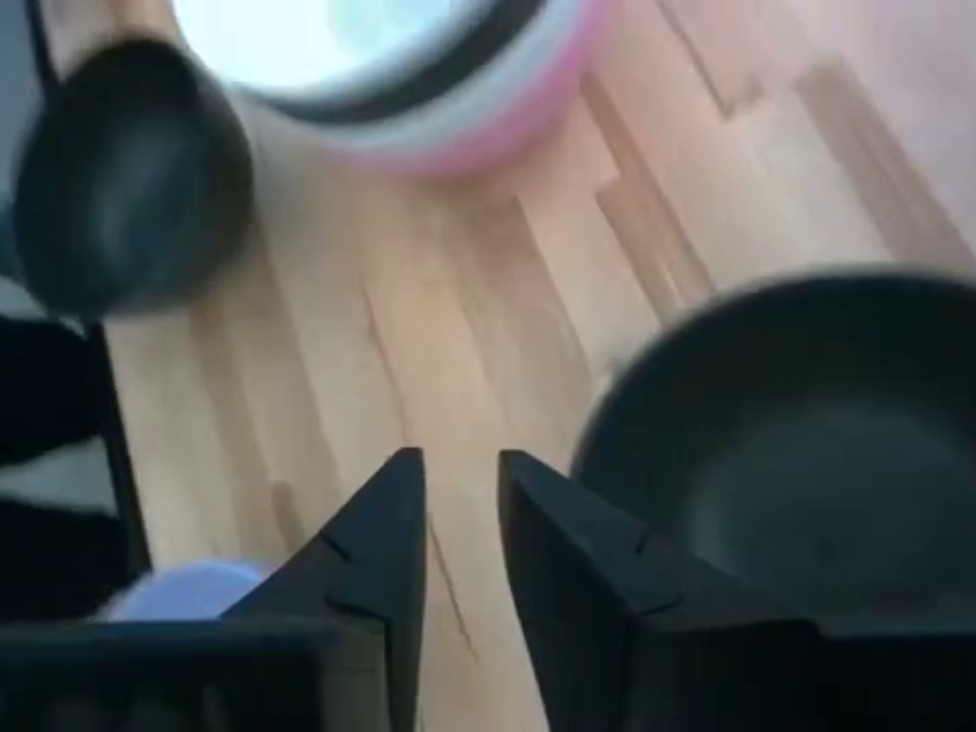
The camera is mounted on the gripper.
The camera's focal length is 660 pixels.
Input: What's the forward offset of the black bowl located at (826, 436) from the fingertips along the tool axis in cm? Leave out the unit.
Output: 10.9
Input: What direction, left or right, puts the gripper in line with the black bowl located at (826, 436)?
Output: right
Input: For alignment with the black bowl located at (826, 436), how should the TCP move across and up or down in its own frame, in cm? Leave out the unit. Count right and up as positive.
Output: [13.3, -4.8]
